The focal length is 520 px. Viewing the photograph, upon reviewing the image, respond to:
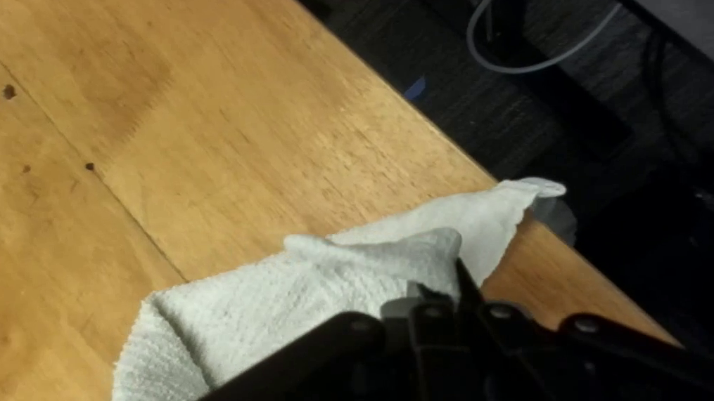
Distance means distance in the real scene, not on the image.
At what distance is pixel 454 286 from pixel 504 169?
0.997 meters

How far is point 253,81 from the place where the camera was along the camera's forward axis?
261 mm

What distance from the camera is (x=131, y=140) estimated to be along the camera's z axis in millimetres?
282

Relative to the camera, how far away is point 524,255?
0.223m

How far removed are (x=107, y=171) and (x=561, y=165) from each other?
37.91 inches

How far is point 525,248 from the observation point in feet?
0.730

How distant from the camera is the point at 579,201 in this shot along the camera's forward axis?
106.8cm

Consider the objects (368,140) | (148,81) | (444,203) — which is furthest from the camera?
(148,81)

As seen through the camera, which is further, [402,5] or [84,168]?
[402,5]

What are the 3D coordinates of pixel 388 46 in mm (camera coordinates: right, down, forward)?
(69, -340, 1156)

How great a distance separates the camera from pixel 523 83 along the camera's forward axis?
1.079 m

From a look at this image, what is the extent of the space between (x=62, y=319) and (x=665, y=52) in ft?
3.625

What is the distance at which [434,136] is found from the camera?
23.4 cm

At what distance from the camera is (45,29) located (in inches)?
11.96

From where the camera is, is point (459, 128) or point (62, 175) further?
point (459, 128)

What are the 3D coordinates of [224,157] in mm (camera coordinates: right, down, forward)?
(-69, -22, 266)

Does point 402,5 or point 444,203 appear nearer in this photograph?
point 444,203

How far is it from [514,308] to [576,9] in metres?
1.090

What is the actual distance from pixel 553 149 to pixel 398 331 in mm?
1032

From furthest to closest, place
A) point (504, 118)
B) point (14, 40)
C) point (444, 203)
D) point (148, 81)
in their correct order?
1. point (504, 118)
2. point (14, 40)
3. point (148, 81)
4. point (444, 203)

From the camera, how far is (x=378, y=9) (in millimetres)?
1159

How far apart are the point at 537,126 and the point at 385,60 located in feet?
1.167

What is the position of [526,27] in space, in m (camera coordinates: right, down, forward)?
(0.345, -0.354, 1.077)
